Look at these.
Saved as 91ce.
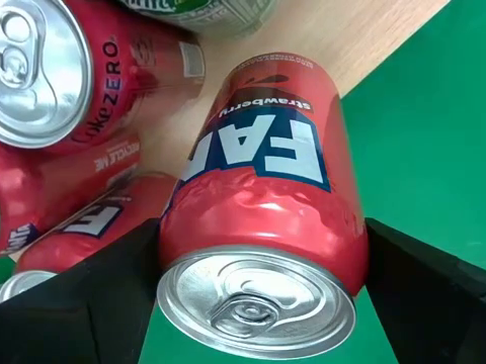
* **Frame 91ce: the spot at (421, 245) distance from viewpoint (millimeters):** 86
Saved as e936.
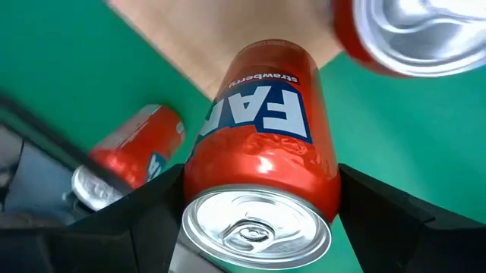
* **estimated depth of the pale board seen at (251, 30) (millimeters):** 203
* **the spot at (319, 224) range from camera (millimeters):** 85
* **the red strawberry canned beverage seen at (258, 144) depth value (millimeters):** 85
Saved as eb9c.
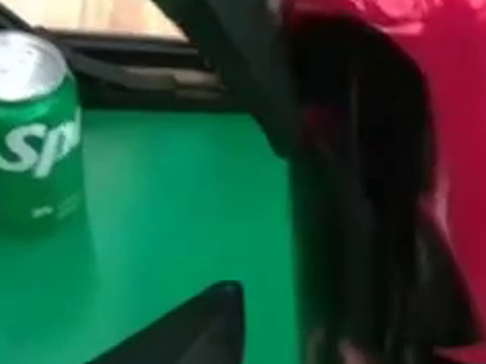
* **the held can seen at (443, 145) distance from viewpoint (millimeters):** 105
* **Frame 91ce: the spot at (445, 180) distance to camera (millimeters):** 258
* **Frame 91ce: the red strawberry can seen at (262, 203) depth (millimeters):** 84
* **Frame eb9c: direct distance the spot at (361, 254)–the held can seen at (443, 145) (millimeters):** 27
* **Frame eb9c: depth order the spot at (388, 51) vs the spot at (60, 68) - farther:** spot at (60, 68)
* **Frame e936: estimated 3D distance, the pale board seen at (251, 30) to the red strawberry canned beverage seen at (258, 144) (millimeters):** 148
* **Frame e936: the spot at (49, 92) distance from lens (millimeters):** 324
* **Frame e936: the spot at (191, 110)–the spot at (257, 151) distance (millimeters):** 227
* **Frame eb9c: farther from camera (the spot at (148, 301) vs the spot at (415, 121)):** spot at (148, 301)
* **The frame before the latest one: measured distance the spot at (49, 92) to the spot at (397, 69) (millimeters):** 391
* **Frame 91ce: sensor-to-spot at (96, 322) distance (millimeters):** 61
